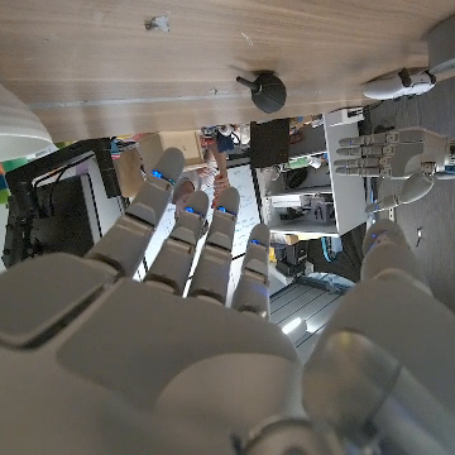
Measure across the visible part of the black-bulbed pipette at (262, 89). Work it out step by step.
Actual span ≈ 5.2 cm
Edges: (251, 98), (278, 78)
Span in the image = √((278 - 251)² + (98 - 78)²) = 34 px
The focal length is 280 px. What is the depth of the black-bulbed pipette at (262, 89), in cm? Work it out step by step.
Distance = focal length × actual span / span in the image = 280 × 5.2 / 34 = 42.8 cm
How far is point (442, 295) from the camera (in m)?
2.329
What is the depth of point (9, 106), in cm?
23.7
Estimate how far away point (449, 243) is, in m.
2.206
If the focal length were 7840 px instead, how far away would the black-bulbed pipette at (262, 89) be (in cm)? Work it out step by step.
Distance = focal length × actual span / span in the image = 7840 × 5.2 / 34 = 1199.1 cm
